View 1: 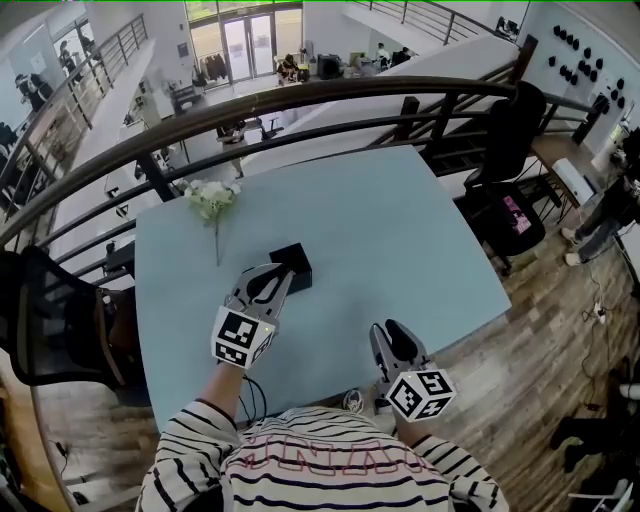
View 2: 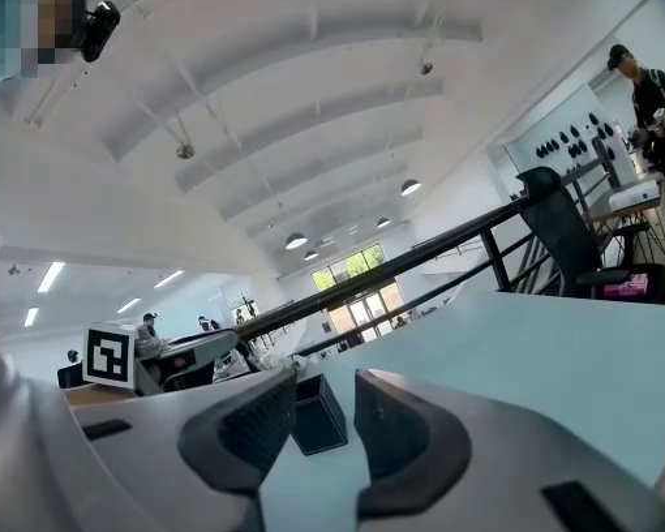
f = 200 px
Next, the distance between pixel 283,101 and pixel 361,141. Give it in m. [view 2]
2.42 m.
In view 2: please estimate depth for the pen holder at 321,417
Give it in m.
0.30 m.
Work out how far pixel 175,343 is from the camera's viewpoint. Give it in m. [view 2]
0.22 m.
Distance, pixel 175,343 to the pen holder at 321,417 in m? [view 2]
0.27 m.
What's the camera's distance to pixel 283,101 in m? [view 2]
2.55 m.
